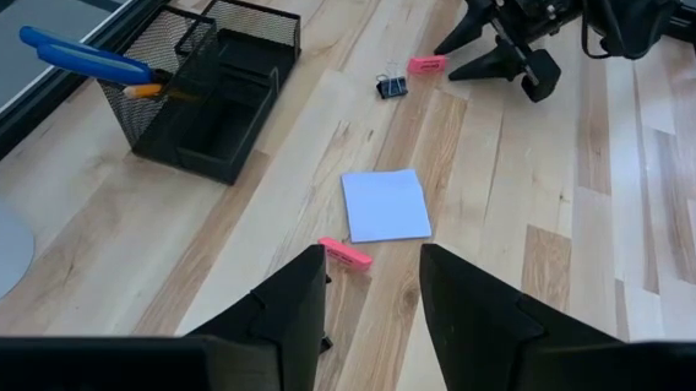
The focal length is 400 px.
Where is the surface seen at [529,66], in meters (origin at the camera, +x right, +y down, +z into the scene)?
(0.203, -0.144, 0.445)

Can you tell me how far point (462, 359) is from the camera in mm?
78

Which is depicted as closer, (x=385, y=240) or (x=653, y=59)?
(x=385, y=240)

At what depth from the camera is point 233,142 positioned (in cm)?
39.6

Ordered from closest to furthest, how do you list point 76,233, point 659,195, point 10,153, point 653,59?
1. point 76,233
2. point 10,153
3. point 659,195
4. point 653,59

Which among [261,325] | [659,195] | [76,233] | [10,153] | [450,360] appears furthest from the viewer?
[659,195]

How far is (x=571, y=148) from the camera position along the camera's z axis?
0.472 meters

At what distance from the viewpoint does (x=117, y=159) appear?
37.1cm

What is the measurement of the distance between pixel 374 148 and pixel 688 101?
47.1 centimetres

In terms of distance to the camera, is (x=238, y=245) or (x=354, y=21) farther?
(x=354, y=21)

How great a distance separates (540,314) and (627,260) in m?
0.419

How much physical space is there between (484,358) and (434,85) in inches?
18.26

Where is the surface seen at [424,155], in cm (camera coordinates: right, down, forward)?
(8.3, -4.4, 43.3)

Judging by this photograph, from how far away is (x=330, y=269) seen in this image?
0.348 meters

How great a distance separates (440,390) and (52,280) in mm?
318

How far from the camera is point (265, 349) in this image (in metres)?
0.054

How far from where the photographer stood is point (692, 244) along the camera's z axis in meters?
0.423

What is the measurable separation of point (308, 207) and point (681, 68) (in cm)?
61.6

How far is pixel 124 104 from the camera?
0.320 m

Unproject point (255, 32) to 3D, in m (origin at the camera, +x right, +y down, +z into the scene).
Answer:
(-0.112, -0.197, 0.474)

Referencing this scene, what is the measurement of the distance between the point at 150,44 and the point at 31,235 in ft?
0.635

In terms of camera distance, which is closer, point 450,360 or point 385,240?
point 450,360

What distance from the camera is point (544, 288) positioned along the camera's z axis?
1.212 feet
